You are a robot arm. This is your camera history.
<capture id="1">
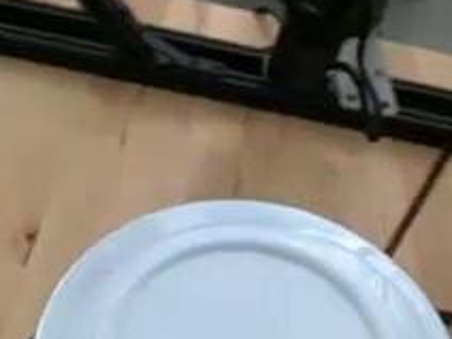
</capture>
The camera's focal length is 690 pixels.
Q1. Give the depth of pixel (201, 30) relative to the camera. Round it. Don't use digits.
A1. twenty-eight inches

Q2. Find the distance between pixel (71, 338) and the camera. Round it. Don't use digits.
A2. three inches

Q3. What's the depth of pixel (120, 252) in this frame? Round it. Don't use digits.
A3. three inches

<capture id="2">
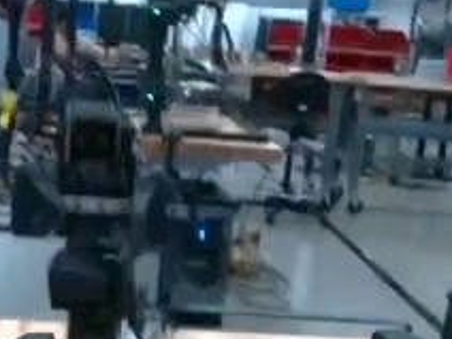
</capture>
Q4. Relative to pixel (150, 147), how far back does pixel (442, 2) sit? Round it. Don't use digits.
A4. one hundred twenty-seven inches

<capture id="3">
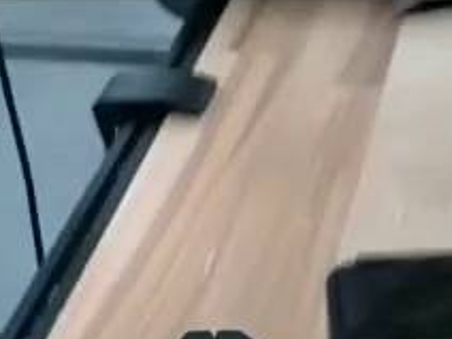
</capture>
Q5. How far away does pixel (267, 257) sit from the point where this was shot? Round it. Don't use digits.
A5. eleven inches

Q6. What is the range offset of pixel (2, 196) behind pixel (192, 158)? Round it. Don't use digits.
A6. forty-two inches

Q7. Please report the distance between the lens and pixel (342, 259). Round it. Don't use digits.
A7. ten inches

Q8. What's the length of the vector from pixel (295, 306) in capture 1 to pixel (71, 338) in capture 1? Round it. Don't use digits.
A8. one inch

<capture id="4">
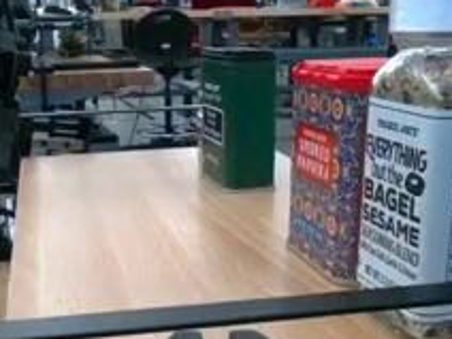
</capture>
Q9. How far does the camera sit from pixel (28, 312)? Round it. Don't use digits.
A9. nine inches

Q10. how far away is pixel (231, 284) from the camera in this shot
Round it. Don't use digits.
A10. eleven inches

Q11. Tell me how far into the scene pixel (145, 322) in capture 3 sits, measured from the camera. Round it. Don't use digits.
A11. ten inches

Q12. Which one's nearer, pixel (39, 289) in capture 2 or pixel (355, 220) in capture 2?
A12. pixel (39, 289) in capture 2

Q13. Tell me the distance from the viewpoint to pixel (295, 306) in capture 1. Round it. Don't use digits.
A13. three inches

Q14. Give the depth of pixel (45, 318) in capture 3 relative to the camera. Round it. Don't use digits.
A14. ten inches

